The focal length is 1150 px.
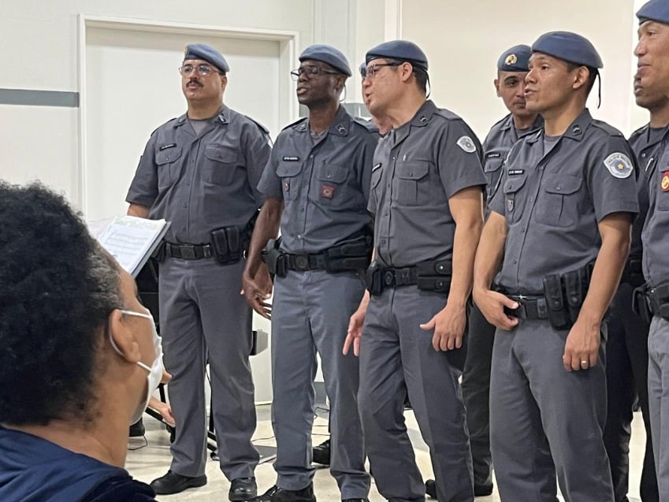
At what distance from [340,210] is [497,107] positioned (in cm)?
314

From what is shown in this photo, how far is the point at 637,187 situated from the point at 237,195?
1.98m

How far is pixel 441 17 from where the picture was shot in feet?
22.5

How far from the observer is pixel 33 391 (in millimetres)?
1161

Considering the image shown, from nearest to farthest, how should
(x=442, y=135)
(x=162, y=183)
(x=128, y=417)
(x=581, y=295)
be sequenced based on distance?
(x=128, y=417)
(x=581, y=295)
(x=442, y=135)
(x=162, y=183)

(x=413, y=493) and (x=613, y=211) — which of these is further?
(x=413, y=493)

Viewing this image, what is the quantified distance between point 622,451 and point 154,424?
3.07 meters

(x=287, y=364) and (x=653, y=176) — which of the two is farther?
(x=287, y=364)

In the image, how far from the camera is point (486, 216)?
3640 mm

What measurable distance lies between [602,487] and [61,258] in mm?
2382

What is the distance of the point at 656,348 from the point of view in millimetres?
2738

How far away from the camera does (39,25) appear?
19.2ft

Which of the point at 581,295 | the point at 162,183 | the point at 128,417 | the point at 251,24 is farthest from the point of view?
the point at 251,24

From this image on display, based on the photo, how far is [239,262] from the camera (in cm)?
464

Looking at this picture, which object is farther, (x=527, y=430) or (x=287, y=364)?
(x=287, y=364)

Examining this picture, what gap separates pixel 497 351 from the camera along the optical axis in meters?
3.42

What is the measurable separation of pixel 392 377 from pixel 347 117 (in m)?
1.05

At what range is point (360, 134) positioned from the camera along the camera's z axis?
4301 mm

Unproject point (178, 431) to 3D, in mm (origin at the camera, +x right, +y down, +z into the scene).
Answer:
(-648, 748, 4700)

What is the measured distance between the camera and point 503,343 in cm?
339

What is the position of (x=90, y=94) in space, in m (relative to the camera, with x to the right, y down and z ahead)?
(-1.30, -0.83, 6.10)

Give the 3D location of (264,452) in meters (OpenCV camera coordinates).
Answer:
(-0.34, 0.97, 5.44)

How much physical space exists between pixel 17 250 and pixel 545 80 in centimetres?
238
